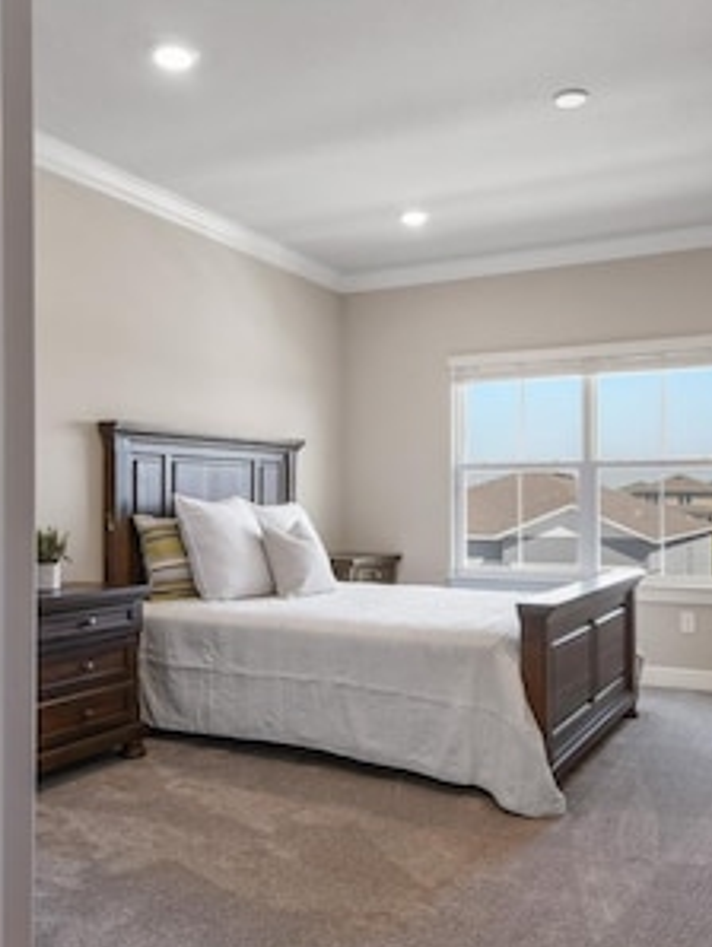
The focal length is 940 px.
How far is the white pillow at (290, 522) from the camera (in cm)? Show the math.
Edges: (253, 509), (315, 525)
Actual size ≈ 34.3 cm
Size in the image = √((315 - 253)² + (525 - 509)²) = 64 px
Distance = focal length × actual size / size in the image = 940 × 34.3 / 64 = 503.8 cm
